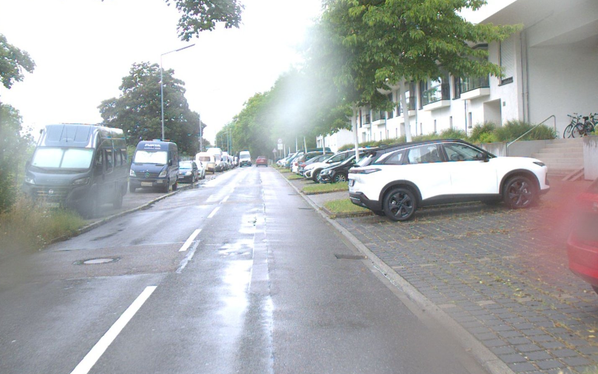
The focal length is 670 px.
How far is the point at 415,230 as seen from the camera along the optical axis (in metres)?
13.0

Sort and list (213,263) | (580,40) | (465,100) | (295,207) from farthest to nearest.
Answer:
(465,100), (580,40), (295,207), (213,263)

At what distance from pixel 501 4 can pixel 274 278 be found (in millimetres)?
22326

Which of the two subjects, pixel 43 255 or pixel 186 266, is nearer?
pixel 186 266

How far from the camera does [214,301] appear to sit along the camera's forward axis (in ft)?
23.5

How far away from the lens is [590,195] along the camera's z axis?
19.6 feet

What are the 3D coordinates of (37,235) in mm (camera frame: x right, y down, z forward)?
(-5143, 909, 13196)

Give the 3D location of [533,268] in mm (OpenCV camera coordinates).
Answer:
(2880, 952, 8430)

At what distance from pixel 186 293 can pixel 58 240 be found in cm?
759

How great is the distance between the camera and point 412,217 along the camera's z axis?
15517 mm

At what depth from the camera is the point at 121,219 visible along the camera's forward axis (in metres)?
19.3

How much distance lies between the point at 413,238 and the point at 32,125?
23.8 ft

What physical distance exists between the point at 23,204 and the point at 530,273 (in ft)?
31.6

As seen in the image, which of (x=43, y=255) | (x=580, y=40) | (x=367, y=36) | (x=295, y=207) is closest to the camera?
(x=43, y=255)

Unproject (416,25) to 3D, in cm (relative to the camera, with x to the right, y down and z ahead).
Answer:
(290, -381, 1663)

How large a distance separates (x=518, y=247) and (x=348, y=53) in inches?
338

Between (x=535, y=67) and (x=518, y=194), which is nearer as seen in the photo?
(x=518, y=194)

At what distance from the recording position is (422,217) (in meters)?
15.3

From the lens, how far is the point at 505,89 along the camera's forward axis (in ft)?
113

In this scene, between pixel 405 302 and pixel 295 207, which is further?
pixel 295 207

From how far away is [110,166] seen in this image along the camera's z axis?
2174cm

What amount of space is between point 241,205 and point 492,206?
8.10 m

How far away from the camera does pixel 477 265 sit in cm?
900
